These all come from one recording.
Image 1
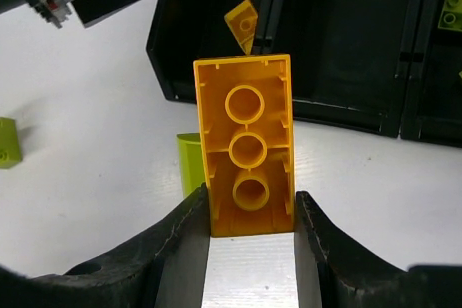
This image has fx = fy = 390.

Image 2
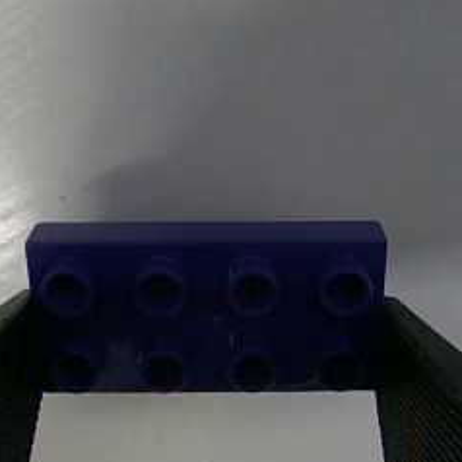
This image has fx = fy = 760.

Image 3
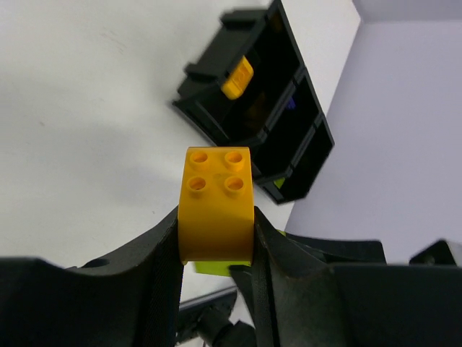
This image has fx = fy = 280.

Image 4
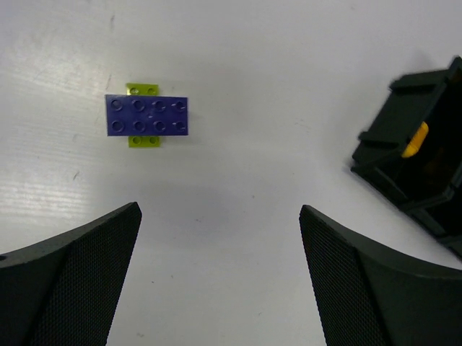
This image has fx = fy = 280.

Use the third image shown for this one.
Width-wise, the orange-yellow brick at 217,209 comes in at 32 millimeters.
